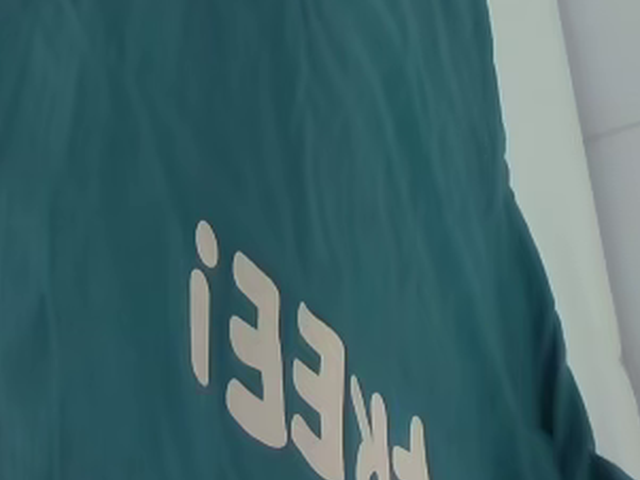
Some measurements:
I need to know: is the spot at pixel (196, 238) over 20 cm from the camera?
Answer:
yes
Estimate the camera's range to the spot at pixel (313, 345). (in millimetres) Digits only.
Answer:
405
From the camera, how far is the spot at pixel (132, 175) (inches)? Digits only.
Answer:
12.8
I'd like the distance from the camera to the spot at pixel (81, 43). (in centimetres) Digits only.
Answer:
30.2
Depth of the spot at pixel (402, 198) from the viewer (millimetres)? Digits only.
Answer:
527
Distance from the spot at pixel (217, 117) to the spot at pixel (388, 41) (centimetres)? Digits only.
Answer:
20.1
